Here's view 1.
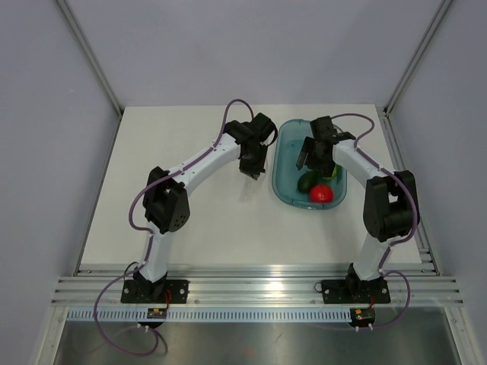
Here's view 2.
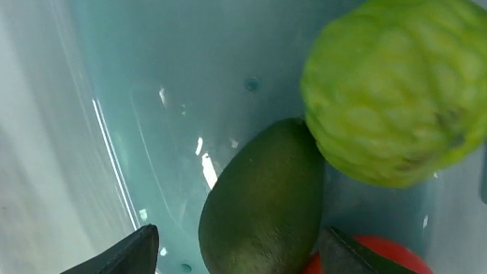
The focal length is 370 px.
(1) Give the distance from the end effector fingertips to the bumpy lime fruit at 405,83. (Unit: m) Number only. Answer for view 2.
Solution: 0.08
